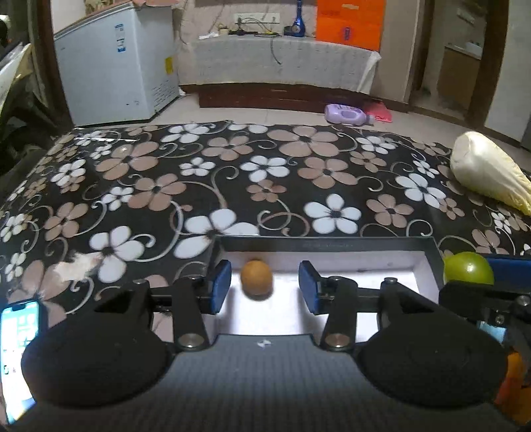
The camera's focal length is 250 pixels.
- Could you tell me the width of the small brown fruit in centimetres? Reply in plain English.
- About 2.3 cm.
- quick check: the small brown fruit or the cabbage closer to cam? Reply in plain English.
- The small brown fruit is closest.
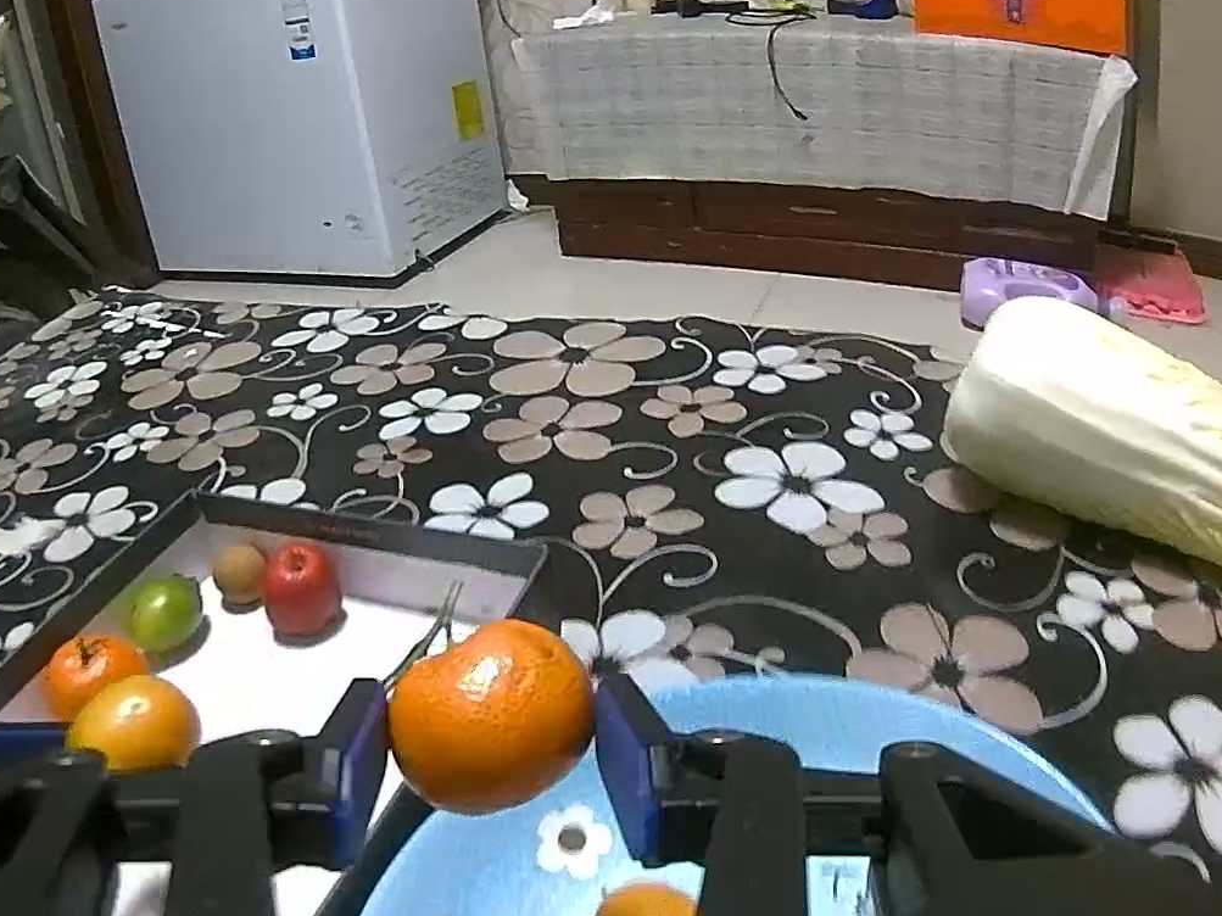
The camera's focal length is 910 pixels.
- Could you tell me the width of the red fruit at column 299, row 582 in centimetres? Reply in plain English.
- About 3.1 cm.
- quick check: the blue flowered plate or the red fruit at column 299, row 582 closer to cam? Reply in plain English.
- The blue flowered plate is closest.
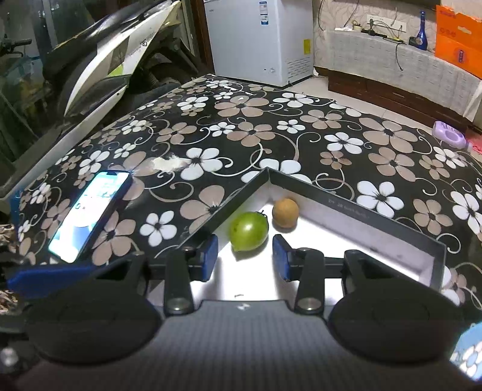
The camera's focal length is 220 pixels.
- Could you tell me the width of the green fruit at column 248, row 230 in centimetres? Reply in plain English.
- About 3.1 cm.
